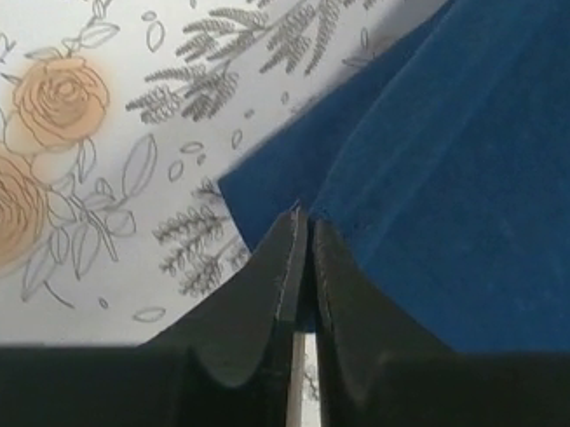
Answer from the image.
### What's the camera's distance to pixel (250,293) in cm? A rough figure will do.
about 10 centimeters

### Find the depth of pixel (206,182). In cm, please. A rough figure will do.
about 22 centimeters

### From this vantage point, how far off is pixel (539,227) in cm? A rough figure will do.
about 24 centimeters

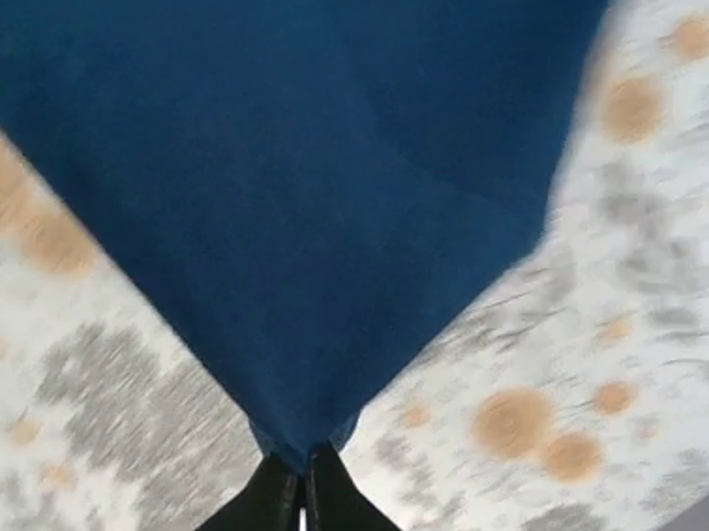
### What's the camera's distance to pixel (601,379) in cm? A rough figure will do.
about 38 centimeters

### Find the depth of pixel (603,453). In cm, please. A rough figure will do.
about 39 centimeters

### From this vantage point, how far off is pixel (411,518) in cm? A rough figure will do.
about 39 centimeters

